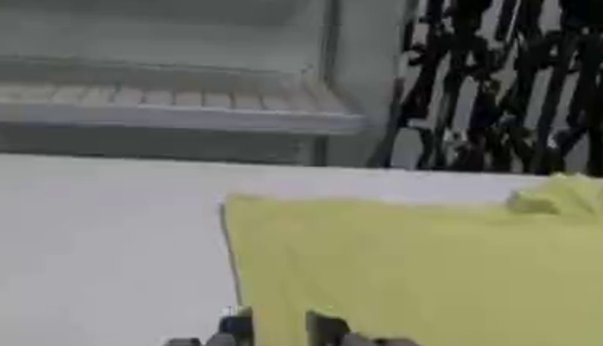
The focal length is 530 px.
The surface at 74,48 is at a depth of 122 centimeters.
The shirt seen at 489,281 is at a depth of 39 centimeters.
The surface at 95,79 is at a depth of 110 centimeters.
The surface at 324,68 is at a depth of 134 centimeters.
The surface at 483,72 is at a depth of 109 centimeters.
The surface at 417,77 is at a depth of 129 centimeters.
